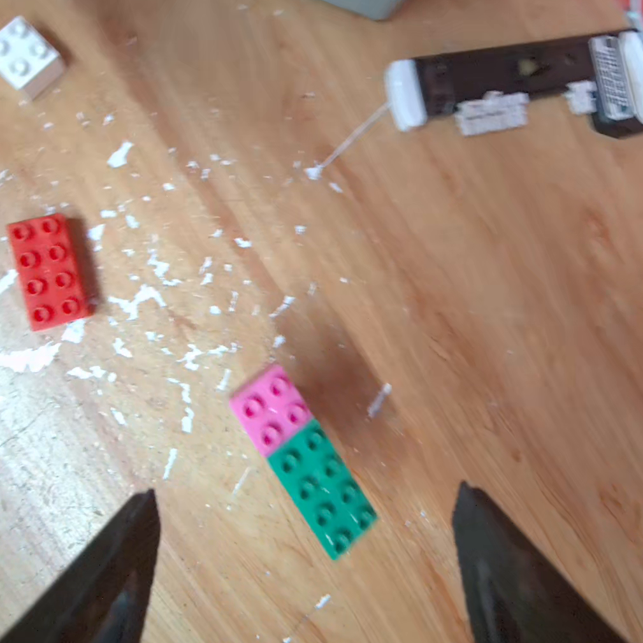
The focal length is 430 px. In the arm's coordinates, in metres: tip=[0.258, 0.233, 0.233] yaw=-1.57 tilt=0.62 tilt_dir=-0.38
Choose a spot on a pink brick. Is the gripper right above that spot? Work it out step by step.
Pink brick: pixel (267, 405)
Going straight down, the gripper lands at: (248, 406)
Error right in the image: about 0.009 m
Error up in the image: about 0.000 m
Image right, in the arm's axes = (cos(yaw), sin(yaw)) = (cos(-1.57), sin(-1.57)) = (0.001, -1.000)
Image up, in the arm's axes = (-sin(yaw), cos(yaw)) = (1.000, 0.001)
Move = error right * image right + error up * image up = 0.009 * (0.001, -1.000) + 0.000 * (1.000, 0.001) = (0.000, -0.009) m
Target = tip + move = (0.258, 0.233) + (0.000, -0.009) = (0.258, 0.224) m
Distance to move = sqrt(0.000^2 + (-0.009)^2) = 0.009 m
Lined up (within 0.02 m)? 0.009 < 0.02, so yes
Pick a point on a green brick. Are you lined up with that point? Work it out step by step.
Green brick: pixel (339, 514)
Going straight down, the gripper lands at: (248, 406)
Error right in the image: about 0.049 m
Error up in the image: about -0.053 m
Image right, in the arm's axes = (cos(yaw), sin(yaw)) = (cos(-1.57), sin(-1.57)) = (0.001, -1.000)
Image up, in the arm's axes = (-sin(yaw), cos(yaw)) = (1.000, 0.001)
Move = error right * image right + error up * image up = 0.049 * (0.001, -1.000) + (-0.053) * (1.000, 0.001) = (-0.053, -0.049) m
Target = tip + move = (0.258, 0.233) + (-0.053, -0.049) = (0.205, 0.184) m
Distance to move = sqrt((-0.053)^2 + (-0.049)^2) = 0.072 m
Lined up (within 0.02 m)? 0.072 >= 0.02, so no
